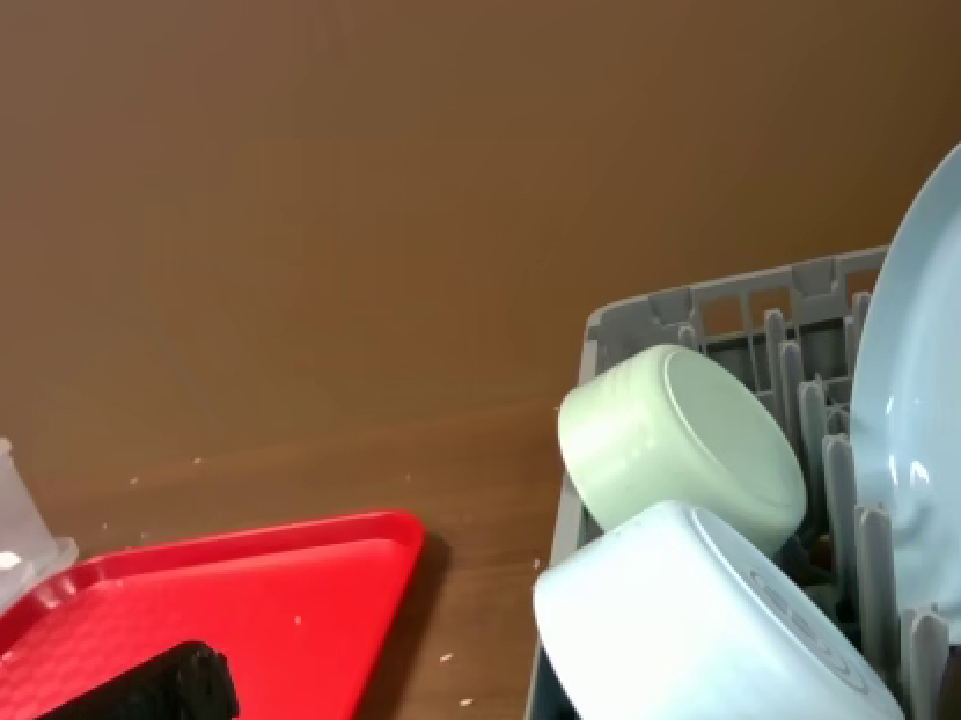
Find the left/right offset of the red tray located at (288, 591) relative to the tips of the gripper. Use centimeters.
18.5 to the left

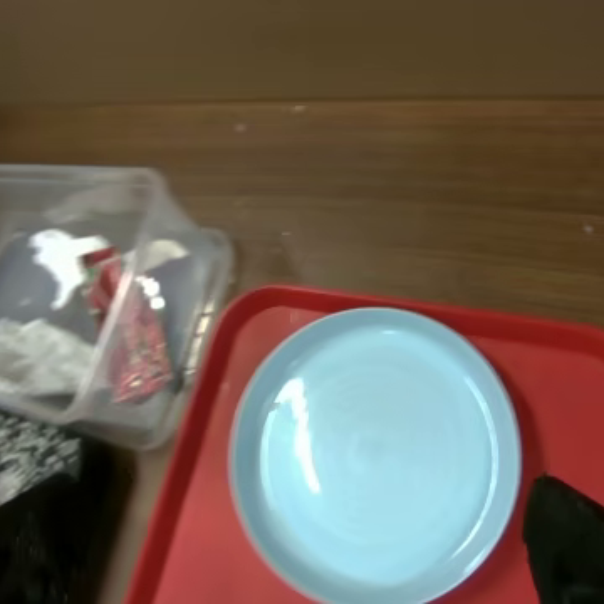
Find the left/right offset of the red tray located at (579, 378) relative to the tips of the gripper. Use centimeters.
16.5 to the right

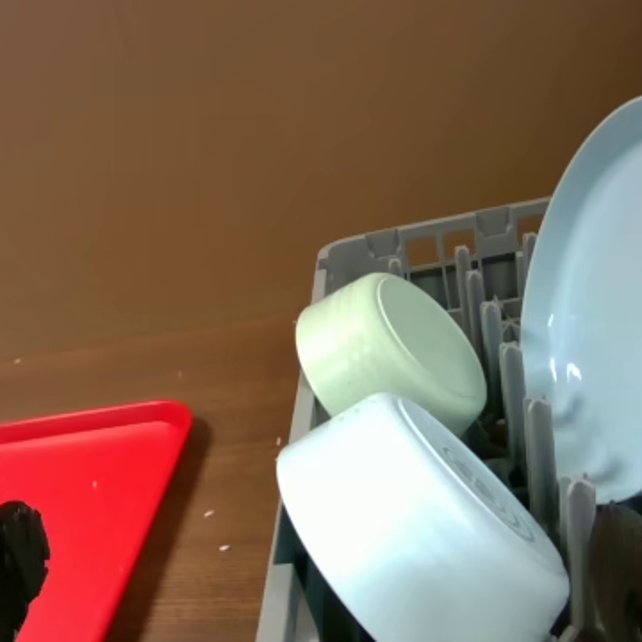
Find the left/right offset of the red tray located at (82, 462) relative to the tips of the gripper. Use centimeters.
18.9 to the left

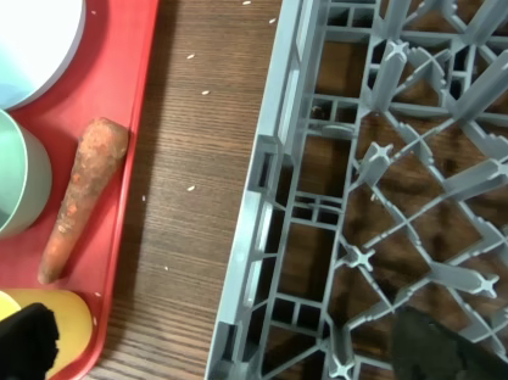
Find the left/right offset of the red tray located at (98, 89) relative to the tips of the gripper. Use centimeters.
11.1 to the left

